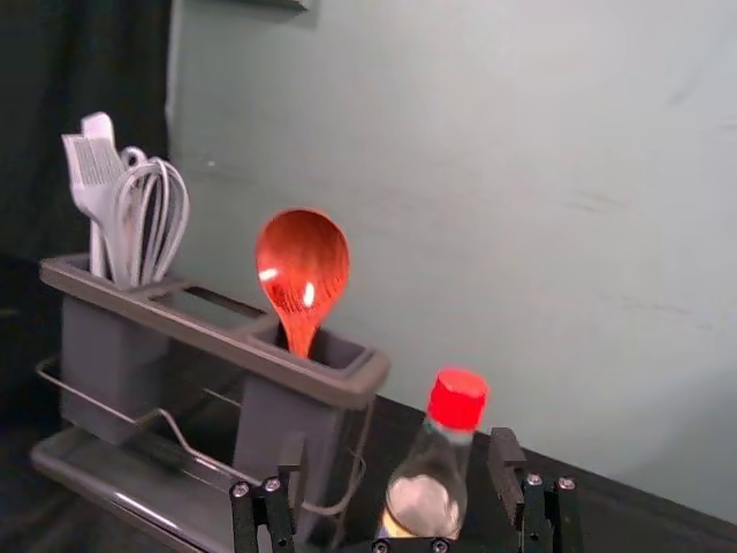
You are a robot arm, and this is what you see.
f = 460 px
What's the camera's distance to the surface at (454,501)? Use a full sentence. The surface at (454,501) sits 247 millimeters from the camera.
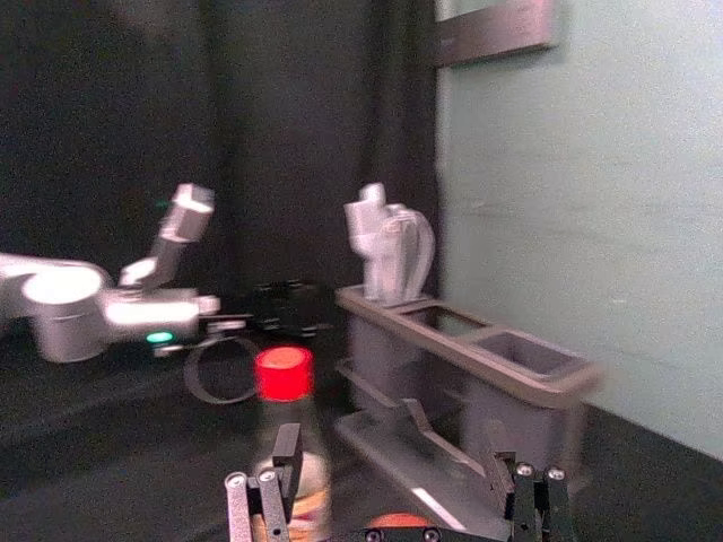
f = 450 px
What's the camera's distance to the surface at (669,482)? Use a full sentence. The surface at (669,482) sits 404 millimeters from the camera.
